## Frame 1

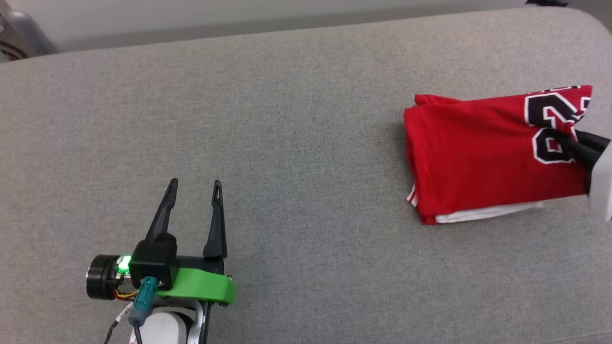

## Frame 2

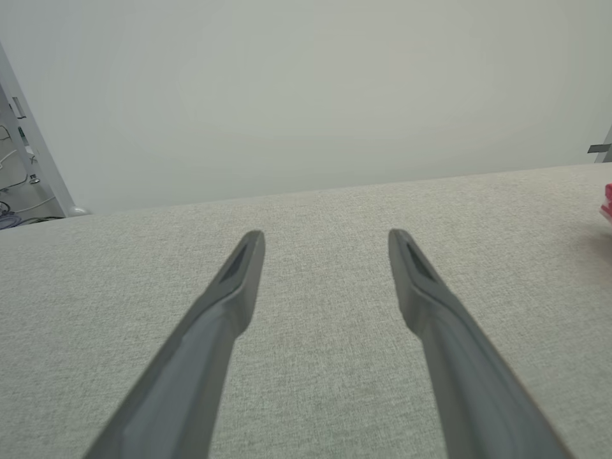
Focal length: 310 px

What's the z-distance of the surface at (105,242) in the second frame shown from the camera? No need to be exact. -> 31 cm
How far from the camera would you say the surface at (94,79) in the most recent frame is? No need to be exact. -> 49 cm
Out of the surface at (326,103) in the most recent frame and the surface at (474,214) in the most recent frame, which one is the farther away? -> the surface at (326,103) in the most recent frame
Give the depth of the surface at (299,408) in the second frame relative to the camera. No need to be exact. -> 17 cm
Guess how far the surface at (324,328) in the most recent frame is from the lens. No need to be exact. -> 21 cm
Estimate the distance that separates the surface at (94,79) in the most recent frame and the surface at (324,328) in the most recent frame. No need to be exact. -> 55 cm
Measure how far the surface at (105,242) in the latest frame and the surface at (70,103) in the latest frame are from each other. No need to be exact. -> 36 cm
